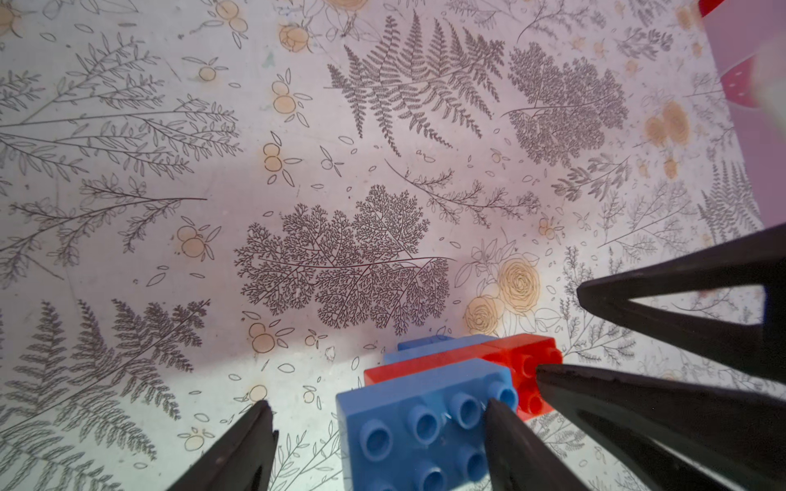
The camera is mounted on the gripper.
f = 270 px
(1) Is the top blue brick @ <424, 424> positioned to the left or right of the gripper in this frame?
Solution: right
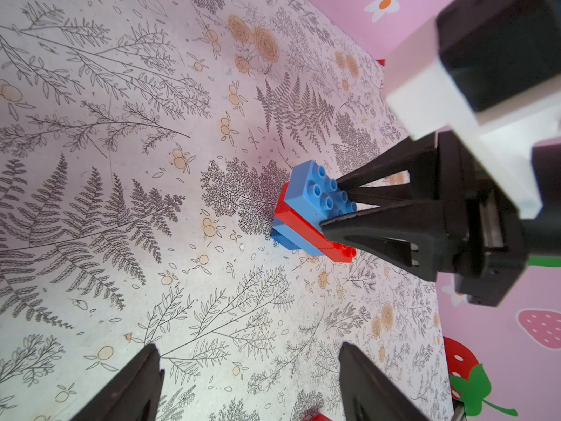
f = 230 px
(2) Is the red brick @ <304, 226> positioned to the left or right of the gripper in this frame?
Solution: right
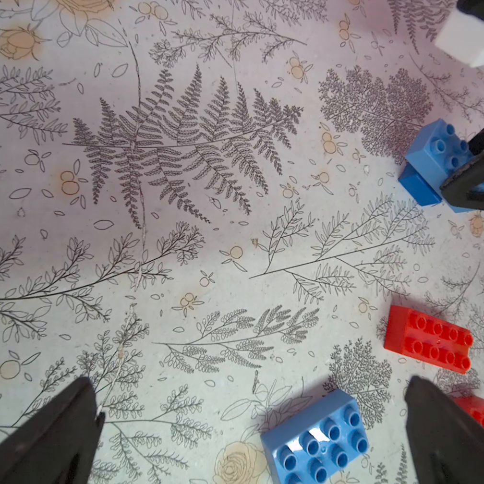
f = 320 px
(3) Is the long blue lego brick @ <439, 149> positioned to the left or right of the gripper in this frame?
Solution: right
